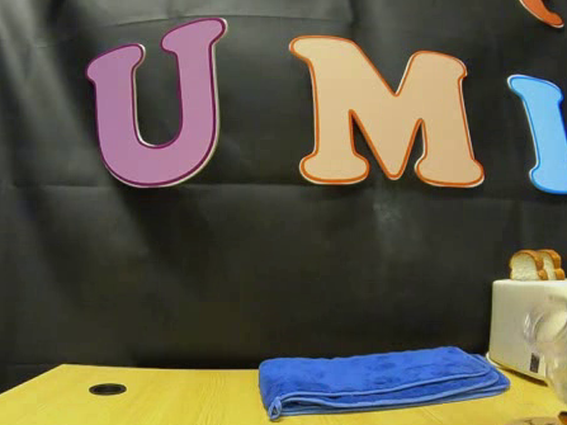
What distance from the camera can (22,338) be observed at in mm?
564

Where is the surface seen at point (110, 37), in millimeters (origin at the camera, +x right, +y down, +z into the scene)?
(-320, -409, 686)

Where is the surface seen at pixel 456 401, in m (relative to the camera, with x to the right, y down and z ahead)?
(0.237, 0.267, 0.446)

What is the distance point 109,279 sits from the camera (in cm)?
63.4

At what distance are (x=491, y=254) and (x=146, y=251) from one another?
0.629 metres

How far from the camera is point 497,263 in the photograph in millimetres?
698

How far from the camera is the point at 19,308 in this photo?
0.572 meters

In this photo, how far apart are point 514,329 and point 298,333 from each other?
0.372 m

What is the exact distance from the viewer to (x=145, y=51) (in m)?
0.653

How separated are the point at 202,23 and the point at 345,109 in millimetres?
295

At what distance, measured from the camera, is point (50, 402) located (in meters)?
0.403

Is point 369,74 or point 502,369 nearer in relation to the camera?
point 502,369

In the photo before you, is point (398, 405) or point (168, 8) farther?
point (168, 8)

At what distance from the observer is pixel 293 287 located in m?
0.666

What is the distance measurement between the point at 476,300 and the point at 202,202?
0.535 metres

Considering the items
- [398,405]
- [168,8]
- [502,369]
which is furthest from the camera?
[168,8]

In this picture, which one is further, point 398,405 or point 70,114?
point 70,114

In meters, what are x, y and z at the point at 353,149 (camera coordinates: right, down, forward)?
(0.122, -0.127, 0.696)

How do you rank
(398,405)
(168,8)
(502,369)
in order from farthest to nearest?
(168,8)
(502,369)
(398,405)

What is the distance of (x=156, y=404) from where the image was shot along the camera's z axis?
0.448 meters

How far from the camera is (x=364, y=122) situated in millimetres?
703

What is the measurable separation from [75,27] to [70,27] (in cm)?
1.2

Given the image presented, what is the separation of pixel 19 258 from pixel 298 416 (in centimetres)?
53.8
